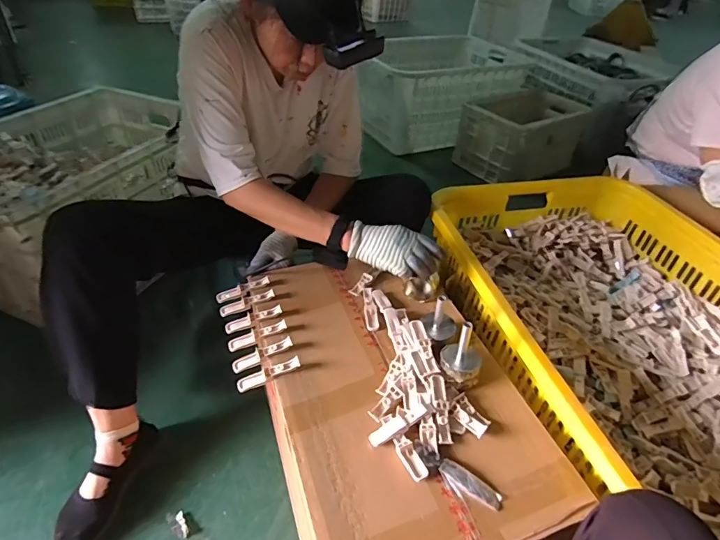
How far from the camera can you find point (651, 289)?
987mm

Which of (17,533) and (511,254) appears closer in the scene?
(17,533)

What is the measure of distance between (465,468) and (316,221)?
46.0 centimetres

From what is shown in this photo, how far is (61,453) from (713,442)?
1.200 m

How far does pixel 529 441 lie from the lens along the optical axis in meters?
0.610

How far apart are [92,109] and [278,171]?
97.7cm

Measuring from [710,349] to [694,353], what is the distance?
0.118 feet

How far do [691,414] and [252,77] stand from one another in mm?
998

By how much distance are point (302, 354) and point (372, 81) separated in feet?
5.546

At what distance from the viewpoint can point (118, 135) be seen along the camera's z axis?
1.589 meters

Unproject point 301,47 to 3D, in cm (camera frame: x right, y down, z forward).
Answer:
(-9.8, -36.9, 72.3)

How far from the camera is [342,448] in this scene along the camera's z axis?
1.927 ft

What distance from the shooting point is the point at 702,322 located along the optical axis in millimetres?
896

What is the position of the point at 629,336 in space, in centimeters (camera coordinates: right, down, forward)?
(53.5, 13.2, 86.7)

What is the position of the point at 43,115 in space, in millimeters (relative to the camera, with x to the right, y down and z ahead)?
(-946, -462, 1305)

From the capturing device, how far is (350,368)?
0.693 m

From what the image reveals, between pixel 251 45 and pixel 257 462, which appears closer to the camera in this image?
pixel 251 45

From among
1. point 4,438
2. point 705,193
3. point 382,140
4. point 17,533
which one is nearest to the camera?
point 17,533

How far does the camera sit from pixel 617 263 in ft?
3.590

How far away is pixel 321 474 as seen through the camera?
560 millimetres

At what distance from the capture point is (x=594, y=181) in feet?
3.680

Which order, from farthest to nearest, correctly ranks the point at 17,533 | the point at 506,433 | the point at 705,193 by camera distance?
the point at 705,193 > the point at 17,533 > the point at 506,433

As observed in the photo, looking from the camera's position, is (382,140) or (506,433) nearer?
(506,433)
